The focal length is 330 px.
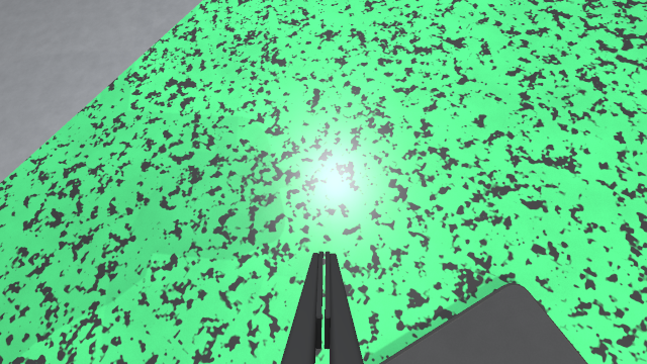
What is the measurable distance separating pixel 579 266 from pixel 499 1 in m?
0.269

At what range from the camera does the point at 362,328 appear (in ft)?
0.713

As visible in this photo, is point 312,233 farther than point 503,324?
Yes

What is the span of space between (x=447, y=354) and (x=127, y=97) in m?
0.357

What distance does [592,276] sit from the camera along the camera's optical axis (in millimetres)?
217

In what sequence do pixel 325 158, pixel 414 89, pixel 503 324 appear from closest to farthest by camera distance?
pixel 503 324 < pixel 325 158 < pixel 414 89

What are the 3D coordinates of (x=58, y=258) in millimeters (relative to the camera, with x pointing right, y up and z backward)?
(-210, -60, -263)

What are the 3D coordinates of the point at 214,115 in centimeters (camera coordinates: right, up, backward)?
(-10.2, 6.2, -31.1)

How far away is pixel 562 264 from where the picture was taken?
0.728ft

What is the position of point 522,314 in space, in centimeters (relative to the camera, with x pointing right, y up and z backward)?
(12.2, -8.2, -20.4)

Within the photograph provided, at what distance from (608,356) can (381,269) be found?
140 millimetres

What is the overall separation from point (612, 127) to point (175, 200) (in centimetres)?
35.7

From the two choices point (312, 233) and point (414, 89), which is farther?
point (414, 89)

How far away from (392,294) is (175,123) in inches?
9.60

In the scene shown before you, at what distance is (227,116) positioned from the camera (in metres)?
0.309

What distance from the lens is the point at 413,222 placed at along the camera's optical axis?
0.245 m

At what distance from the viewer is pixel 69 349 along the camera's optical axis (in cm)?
23.1

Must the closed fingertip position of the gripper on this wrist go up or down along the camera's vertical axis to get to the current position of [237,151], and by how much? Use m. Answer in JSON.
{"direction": "up", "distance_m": 0.062}

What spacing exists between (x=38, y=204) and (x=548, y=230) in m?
0.408

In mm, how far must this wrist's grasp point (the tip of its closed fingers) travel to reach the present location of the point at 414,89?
217

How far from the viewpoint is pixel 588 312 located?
0.208m

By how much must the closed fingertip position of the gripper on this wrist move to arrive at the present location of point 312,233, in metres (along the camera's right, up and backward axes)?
(-0.008, -0.004, -0.112)

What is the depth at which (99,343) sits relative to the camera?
231 millimetres

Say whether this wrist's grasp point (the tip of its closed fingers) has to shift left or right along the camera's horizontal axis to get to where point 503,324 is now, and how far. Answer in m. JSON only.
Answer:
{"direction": "right", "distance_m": 0.110}

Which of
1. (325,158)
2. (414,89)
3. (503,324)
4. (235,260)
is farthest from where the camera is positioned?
(414,89)

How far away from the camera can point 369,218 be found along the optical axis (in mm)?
250

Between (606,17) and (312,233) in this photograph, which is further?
(606,17)
